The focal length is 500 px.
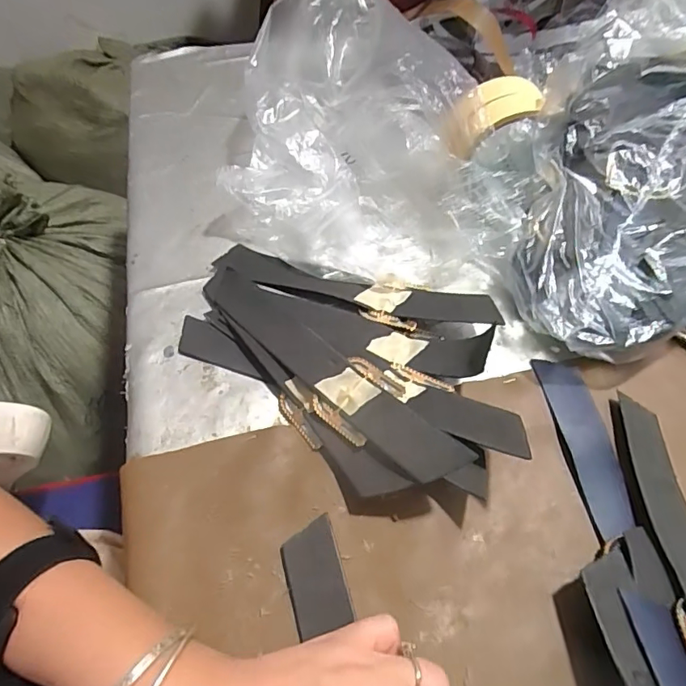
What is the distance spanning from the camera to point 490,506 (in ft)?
1.013

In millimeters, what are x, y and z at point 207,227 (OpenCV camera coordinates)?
(-122, -104, 443)

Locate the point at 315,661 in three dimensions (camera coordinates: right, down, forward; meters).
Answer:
(-0.013, 0.148, 0.232)

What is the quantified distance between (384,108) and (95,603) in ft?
1.326

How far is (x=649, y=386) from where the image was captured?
35.9 centimetres

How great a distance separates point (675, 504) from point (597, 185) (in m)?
0.224

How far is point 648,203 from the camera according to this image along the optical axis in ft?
1.185

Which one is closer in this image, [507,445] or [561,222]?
[507,445]

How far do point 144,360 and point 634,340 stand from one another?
0.339 metres

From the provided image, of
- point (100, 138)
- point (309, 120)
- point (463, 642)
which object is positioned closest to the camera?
point (463, 642)

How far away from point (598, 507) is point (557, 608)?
0.065m

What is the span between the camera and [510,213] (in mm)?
385

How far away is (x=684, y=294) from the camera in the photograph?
1.087 feet

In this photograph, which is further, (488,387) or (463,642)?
(488,387)

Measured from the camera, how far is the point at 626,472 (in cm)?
31.8

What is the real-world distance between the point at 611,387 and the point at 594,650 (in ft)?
0.552

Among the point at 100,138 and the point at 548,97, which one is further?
the point at 100,138

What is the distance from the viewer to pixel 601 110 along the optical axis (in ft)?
1.212

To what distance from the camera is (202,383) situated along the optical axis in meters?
0.352

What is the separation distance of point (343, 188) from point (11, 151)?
1106mm

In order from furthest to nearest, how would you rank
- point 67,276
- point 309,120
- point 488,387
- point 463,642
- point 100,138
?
point 100,138, point 67,276, point 309,120, point 488,387, point 463,642

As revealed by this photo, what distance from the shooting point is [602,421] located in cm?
33.9

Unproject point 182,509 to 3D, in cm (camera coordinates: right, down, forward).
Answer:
(-9.7, 10.0, 29.7)
